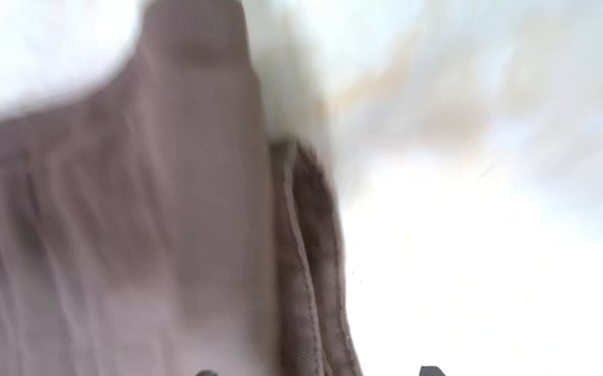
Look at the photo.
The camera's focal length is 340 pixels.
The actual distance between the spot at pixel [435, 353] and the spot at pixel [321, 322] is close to six centimetres.
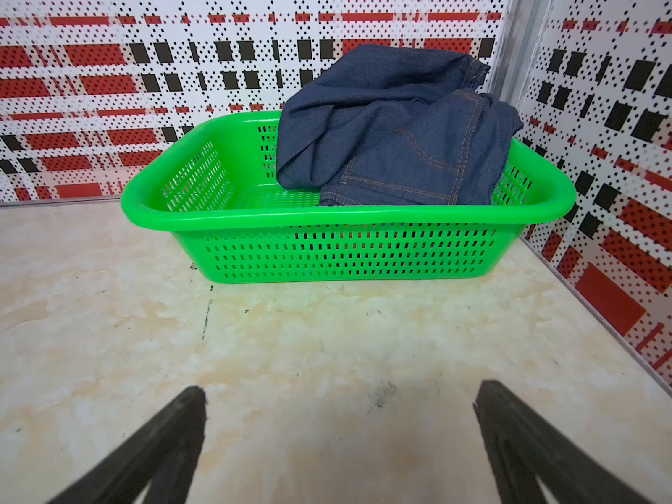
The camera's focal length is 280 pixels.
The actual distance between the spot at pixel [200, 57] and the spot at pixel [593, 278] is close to fifty-seven centimetres.
